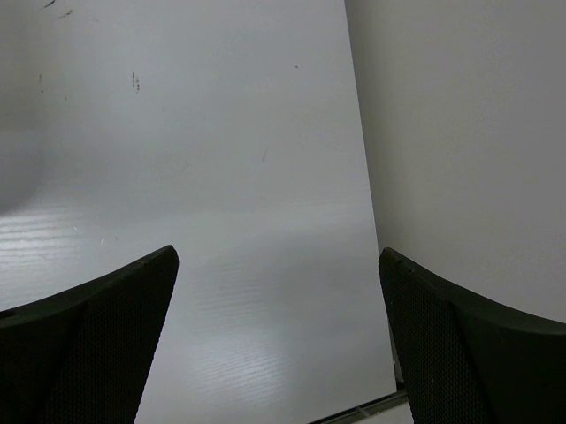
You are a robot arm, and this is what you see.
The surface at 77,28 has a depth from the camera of 29 centimeters.
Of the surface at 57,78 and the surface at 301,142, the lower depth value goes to the surface at 57,78.
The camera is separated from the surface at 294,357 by 33 centimeters.
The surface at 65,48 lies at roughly 29 centimeters from the camera.
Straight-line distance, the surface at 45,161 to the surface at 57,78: 7 centimeters.
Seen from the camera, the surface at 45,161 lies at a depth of 27 centimeters.
